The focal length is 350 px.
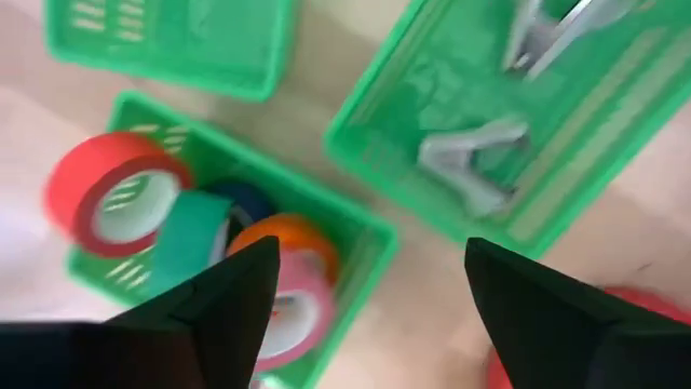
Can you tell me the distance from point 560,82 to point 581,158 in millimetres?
48

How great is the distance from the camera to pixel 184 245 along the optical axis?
6.15 inches

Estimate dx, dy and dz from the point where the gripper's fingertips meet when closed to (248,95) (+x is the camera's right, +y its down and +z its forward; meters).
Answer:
(-0.053, -0.063, 0.048)

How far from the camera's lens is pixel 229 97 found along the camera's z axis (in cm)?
21.6

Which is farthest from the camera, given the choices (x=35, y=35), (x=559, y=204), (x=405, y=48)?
(x=35, y=35)

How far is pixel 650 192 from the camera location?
0.202 metres

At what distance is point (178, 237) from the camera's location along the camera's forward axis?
0.157 meters

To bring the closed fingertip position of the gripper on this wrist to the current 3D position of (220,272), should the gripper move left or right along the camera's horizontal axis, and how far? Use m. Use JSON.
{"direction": "left", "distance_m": 0.038}

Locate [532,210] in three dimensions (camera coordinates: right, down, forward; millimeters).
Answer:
(99, 8, 182)

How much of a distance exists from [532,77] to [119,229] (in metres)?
0.234

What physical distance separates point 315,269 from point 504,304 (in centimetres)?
10.6

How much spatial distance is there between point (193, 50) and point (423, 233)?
7.14 inches

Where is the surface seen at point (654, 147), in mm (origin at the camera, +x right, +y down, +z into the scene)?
(176, -27, 196)

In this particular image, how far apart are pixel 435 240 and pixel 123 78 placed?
223 millimetres

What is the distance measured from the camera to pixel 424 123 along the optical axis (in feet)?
0.678

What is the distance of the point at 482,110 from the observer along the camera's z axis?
7.92 inches

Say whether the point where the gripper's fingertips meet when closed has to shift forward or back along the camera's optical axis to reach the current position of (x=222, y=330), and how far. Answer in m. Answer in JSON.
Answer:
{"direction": "back", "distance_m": 0.041}

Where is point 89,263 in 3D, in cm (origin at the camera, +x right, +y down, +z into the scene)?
(-14.2, 3.8, 19.2)

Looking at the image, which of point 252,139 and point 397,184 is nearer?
point 397,184

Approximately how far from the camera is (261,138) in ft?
0.722

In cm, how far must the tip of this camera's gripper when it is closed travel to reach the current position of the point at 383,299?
13.9

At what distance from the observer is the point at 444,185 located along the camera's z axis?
0.679 ft

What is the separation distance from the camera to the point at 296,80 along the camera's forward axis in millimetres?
210

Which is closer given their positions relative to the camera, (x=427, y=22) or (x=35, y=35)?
(x=427, y=22)

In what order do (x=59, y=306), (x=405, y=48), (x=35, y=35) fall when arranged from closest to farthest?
1. (x=405, y=48)
2. (x=35, y=35)
3. (x=59, y=306)

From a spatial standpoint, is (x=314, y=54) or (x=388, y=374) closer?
(x=314, y=54)

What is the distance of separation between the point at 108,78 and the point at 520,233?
263mm
